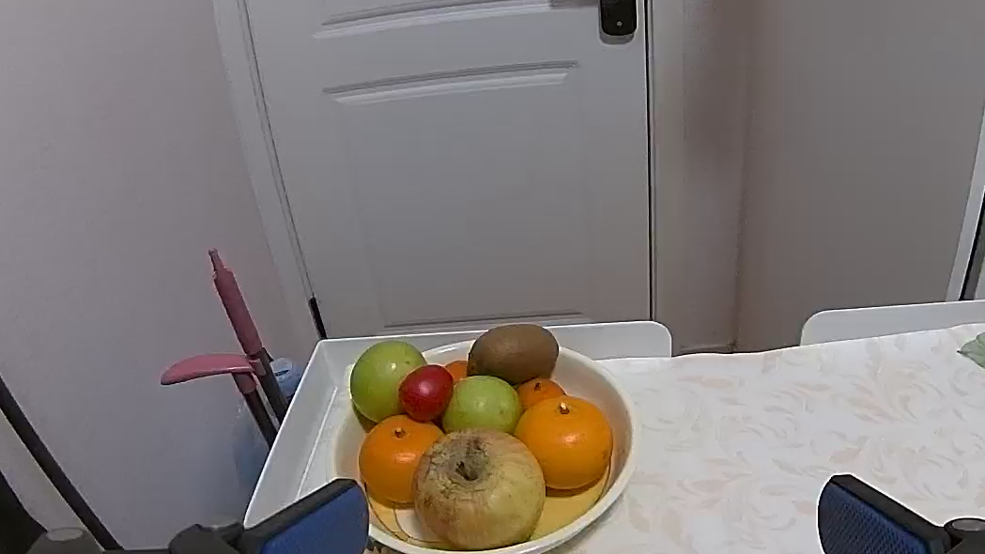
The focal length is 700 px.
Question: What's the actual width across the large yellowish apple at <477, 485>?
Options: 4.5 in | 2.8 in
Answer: 2.8 in

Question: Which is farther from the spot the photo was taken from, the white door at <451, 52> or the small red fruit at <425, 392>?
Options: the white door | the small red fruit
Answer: the white door

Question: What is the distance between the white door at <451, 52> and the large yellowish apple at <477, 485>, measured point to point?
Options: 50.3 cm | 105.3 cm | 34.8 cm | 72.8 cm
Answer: 105.3 cm

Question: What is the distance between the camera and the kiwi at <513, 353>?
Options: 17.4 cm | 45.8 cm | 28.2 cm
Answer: 45.8 cm

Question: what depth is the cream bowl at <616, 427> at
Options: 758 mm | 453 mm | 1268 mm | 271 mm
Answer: 453 mm

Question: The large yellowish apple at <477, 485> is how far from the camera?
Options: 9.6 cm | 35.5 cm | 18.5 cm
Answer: 35.5 cm

